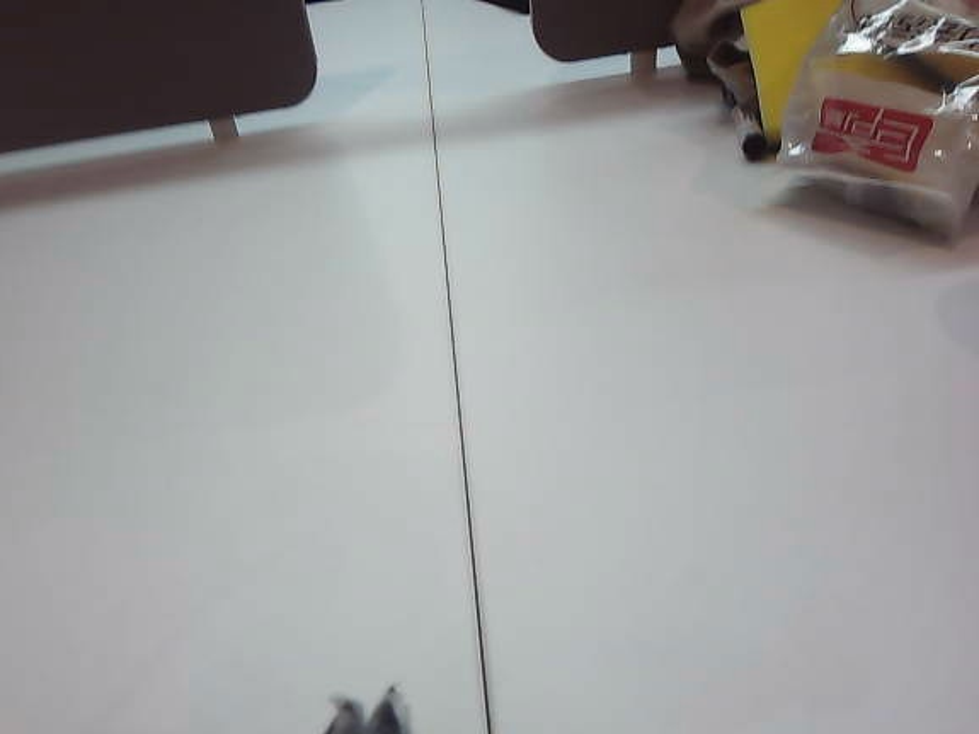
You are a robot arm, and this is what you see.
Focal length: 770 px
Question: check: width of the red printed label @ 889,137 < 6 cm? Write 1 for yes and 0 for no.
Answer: 1

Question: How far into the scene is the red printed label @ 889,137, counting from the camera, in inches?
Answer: About 15.9 in

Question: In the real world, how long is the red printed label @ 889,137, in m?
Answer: About 0.058 m

